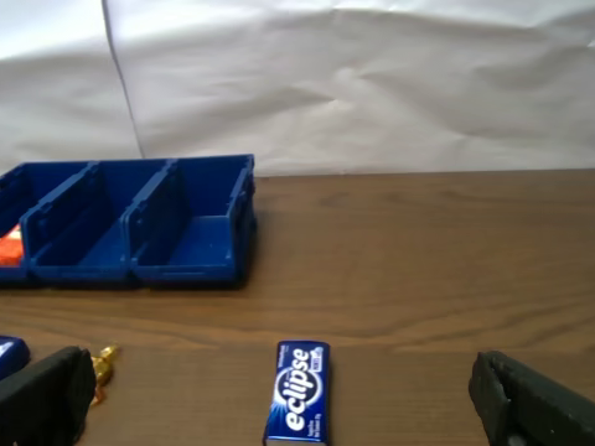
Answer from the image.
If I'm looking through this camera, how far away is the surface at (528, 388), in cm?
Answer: 8.0 cm.
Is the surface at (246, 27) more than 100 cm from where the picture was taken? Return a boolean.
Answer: False
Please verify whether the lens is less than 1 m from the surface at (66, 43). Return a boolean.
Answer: True
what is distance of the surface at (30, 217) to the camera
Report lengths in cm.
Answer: 36.3 cm.
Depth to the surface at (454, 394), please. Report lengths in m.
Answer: 0.279 m.
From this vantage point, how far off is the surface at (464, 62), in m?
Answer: 0.523 m.
